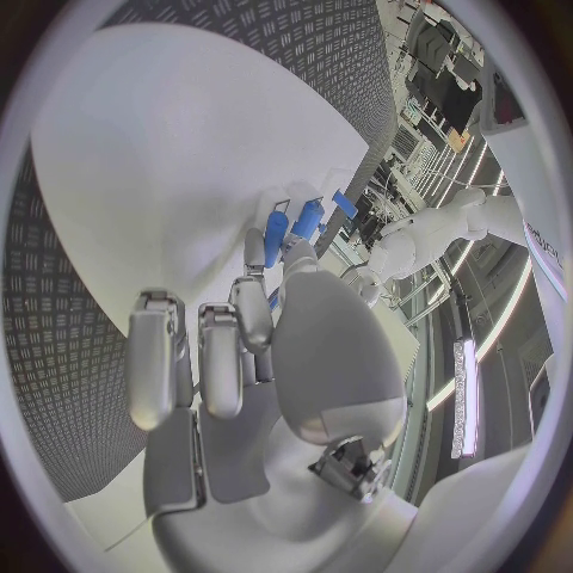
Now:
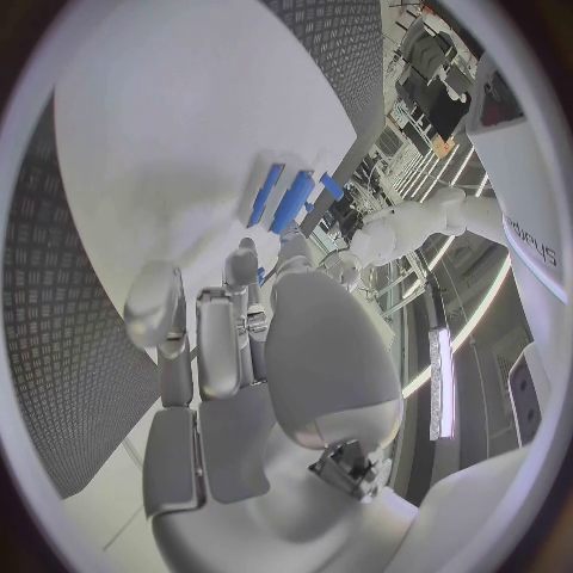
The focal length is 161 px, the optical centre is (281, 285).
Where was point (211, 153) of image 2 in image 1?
[212, 204]
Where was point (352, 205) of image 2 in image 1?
[371, 211]
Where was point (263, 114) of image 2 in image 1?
[260, 153]
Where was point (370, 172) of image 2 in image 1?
[387, 177]
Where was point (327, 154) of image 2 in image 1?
[338, 172]
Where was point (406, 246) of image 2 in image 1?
[427, 257]
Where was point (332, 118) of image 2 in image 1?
[339, 136]
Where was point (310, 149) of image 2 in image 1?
[319, 172]
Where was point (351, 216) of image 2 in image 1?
[371, 222]
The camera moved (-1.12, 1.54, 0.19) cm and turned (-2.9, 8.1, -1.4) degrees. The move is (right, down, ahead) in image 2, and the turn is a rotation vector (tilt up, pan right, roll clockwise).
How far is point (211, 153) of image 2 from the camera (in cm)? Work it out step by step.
In image 1: (212, 204)
Lens distortion: too large to triangulate
Depth by eye ≈ 7.0 cm
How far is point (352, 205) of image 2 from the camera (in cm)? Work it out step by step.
In image 1: (371, 211)
Lens distortion: too large to triangulate
Depth by eye ≈ 153.9 cm
